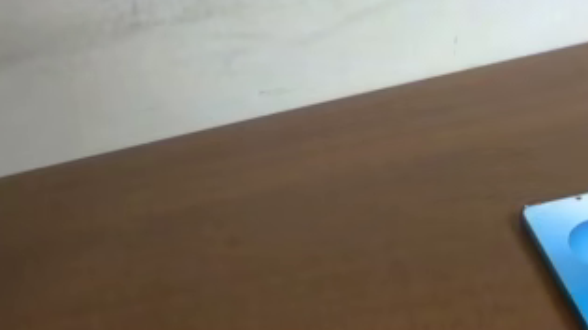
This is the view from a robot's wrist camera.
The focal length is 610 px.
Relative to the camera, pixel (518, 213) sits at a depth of 39.3 cm.
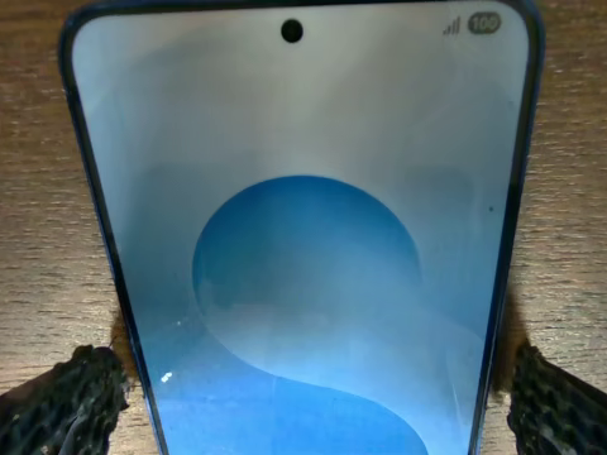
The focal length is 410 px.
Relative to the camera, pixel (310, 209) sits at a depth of 7.5 cm.
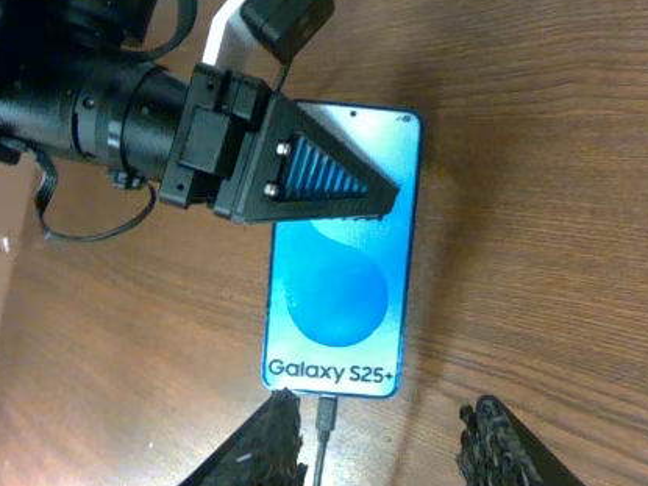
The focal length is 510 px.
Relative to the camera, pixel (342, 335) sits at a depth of 27.9 cm.
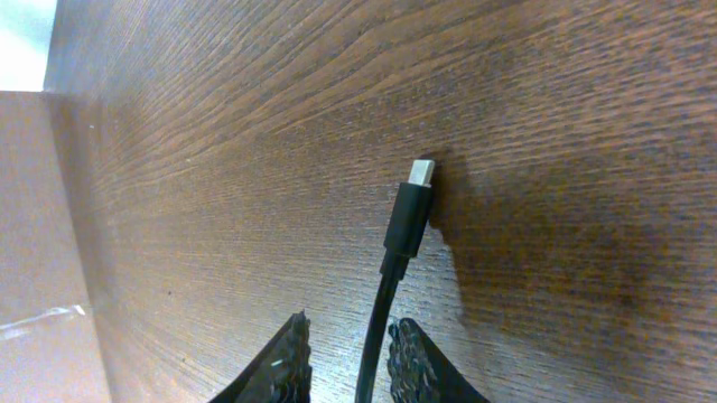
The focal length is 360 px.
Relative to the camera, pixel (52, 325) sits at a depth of 65.3 cm.
